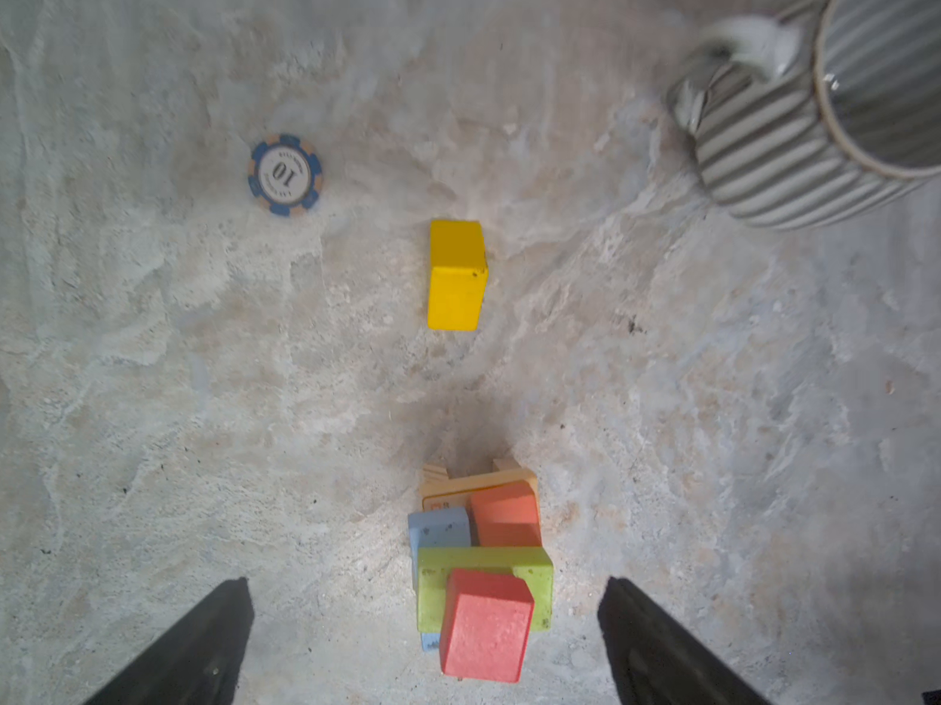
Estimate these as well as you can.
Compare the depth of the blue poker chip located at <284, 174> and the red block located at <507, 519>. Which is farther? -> The blue poker chip
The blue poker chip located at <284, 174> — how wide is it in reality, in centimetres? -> Around 4.0 centimetres
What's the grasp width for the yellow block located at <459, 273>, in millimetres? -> Around 30 millimetres
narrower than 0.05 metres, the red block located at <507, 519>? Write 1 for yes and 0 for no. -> 1
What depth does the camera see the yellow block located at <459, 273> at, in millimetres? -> Around 207 millimetres
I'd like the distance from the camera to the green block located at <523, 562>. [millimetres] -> Around 179 millimetres
